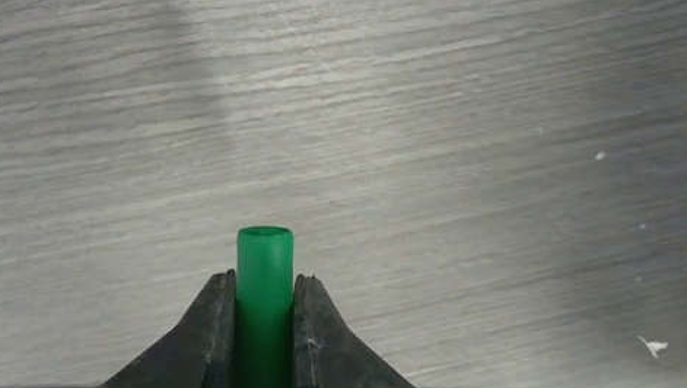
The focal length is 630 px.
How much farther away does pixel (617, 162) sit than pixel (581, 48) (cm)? ~3.1 cm
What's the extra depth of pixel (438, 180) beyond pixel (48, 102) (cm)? ~5.1 cm
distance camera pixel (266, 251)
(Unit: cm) ~11.7 cm
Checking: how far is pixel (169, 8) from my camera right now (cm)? ~16.6 cm
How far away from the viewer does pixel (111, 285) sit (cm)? ~21.3 cm
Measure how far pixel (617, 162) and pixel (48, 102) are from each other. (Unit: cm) ~19.3 cm
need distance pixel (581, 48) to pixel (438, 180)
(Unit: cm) ~6.0 cm
